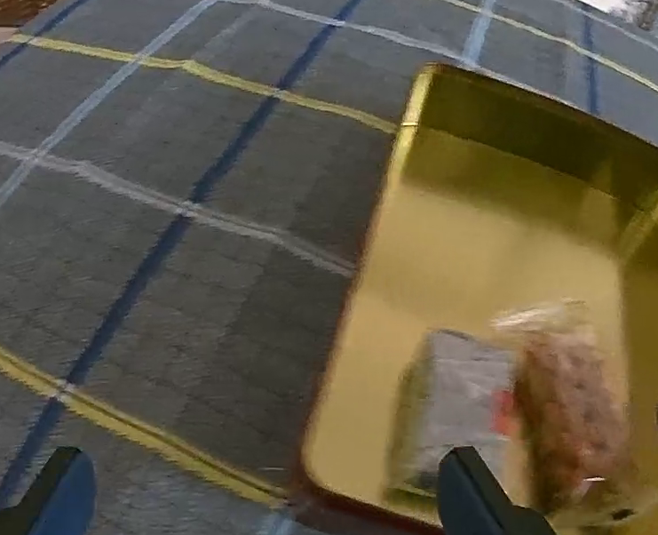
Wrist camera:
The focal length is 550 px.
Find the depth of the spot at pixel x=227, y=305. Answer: It's roughly 236 millimetres from the lens.
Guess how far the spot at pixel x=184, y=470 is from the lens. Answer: Close to 191 millimetres.
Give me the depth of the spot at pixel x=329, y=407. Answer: Roughly 217 millimetres.
